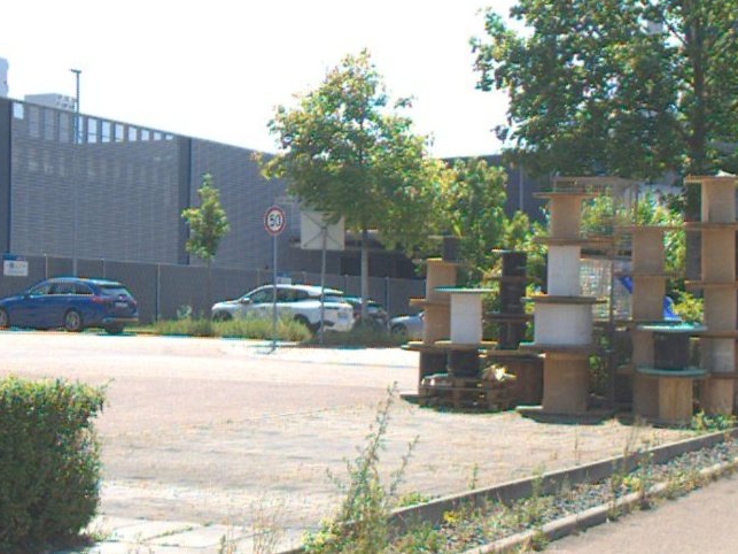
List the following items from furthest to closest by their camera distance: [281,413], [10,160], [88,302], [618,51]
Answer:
[10,160] > [88,302] > [618,51] > [281,413]

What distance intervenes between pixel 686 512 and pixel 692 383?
322 inches

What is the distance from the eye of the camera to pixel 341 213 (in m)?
44.6

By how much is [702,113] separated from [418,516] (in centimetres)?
2459

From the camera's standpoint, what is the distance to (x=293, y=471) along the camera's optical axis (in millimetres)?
14553

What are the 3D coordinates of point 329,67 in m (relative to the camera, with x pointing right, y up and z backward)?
(-0.98, 4.90, -45.64)

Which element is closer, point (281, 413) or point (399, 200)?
point (281, 413)

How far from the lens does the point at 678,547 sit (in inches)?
481

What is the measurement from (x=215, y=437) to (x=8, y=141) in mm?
60842

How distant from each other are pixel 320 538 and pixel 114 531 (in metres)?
1.13

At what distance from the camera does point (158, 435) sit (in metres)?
18.0

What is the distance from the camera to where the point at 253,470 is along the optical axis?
14.5 metres

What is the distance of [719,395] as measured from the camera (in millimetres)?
22999

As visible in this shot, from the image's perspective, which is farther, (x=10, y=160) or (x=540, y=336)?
(x=10, y=160)

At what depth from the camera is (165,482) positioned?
530 inches

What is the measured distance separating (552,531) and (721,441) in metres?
8.22

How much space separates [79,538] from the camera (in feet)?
32.2

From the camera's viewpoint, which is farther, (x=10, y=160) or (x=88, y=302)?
(x=10, y=160)

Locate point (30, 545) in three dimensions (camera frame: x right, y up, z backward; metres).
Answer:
(-1.78, -1.35, -9.63)

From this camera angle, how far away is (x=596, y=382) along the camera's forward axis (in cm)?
2616

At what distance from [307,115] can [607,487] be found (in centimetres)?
3029

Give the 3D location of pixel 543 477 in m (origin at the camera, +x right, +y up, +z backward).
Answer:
(1.26, -1.40, -13.92)

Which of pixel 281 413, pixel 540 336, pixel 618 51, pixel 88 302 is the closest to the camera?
pixel 281 413
